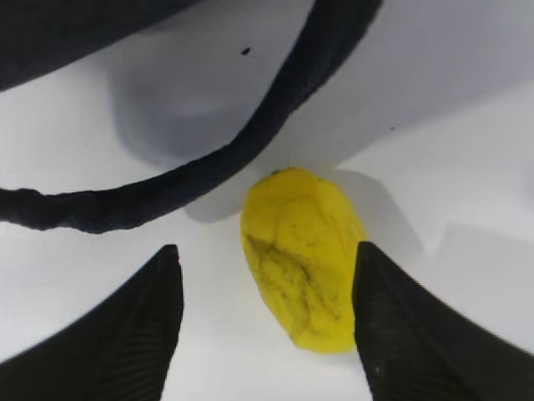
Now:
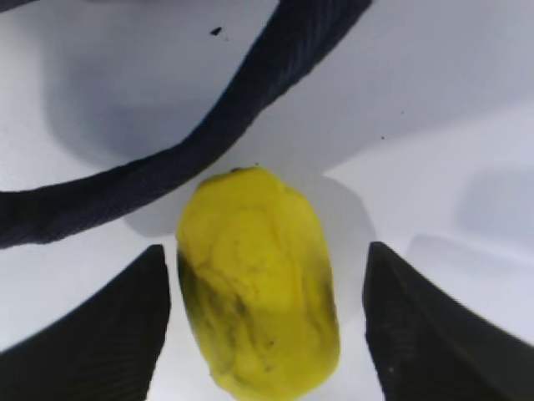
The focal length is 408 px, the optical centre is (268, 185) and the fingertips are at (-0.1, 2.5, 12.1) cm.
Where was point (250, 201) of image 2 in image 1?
[296, 193]
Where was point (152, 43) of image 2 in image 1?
[195, 65]
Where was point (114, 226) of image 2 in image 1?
[176, 216]
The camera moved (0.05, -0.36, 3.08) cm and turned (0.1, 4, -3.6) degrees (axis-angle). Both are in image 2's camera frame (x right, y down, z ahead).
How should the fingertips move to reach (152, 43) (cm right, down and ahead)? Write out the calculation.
Match in image 1: (195, 65)
Lens distortion: small
Without the rotation = (195, 65) rotated by (-0.1, -4, 3.6) degrees = (173, 59)
Disparity in x = 173 - 152 = 21 px
Pixels from centre = 173 - 268 = -95 px
Depth = (focal length × move right - pixels from centre × move ahead) / disparity = (408 × 0.05 - (-95) × 3.08) / 21 = (20.4 - (-292.6)) / 21 = 313 / 21 = 14.9 cm
Right of the camera = (x - centre x) × depth / focal length = (152 - 268) × 14.9 / 408 = -4.2 cm
Down from the camera = (y - centre y) × depth / focal length = (43 - 185) × 14.9 / 408 = -5.2 cm
From the fingertips = (right, down, depth) - fingertips = (-4.2, -5.2, 14.9) - (-0.1, 2.5, 12.1) = (-4.1, -7.7, 2.8) cm
Between the fingers? no
